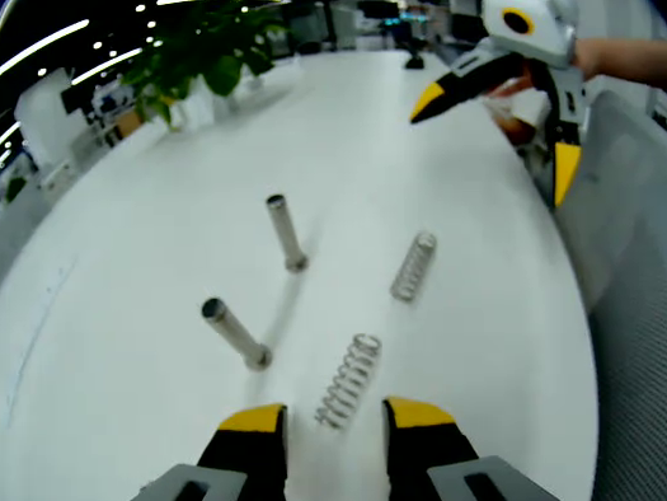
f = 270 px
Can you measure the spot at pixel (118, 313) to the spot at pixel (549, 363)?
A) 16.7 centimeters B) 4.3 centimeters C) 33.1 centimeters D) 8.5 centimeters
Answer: C)
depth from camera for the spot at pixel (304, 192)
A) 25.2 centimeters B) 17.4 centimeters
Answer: A)
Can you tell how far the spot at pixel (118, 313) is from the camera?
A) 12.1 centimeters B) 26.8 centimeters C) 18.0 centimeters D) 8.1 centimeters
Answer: C)
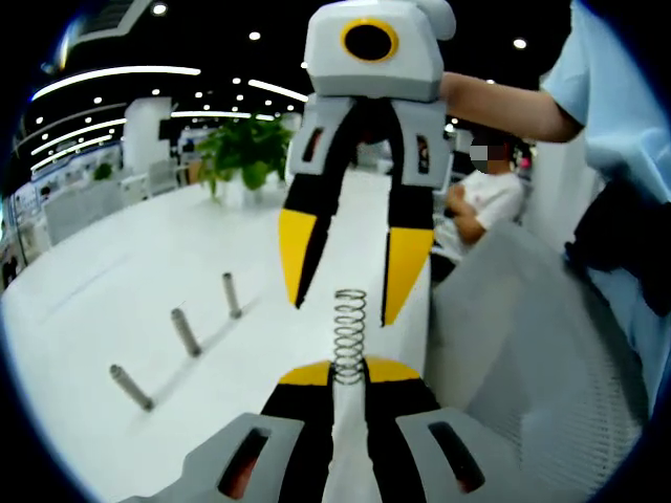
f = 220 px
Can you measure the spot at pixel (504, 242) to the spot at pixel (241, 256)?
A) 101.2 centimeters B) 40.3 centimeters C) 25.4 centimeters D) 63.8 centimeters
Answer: B)
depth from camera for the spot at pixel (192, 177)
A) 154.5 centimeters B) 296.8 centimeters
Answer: B)
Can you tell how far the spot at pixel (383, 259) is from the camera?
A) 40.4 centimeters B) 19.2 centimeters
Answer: A)
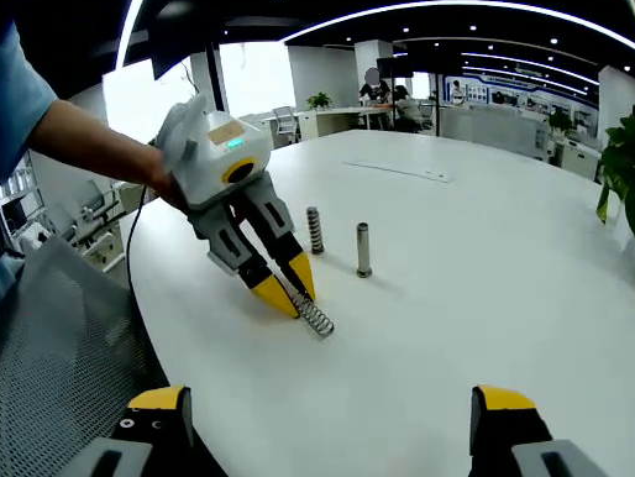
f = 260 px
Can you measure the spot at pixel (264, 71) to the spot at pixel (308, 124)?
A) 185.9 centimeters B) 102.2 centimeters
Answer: A)
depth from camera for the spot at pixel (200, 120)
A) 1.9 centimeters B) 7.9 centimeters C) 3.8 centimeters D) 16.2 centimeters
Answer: D)
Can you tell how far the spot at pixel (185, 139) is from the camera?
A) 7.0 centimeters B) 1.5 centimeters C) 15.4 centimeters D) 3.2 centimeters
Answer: C)
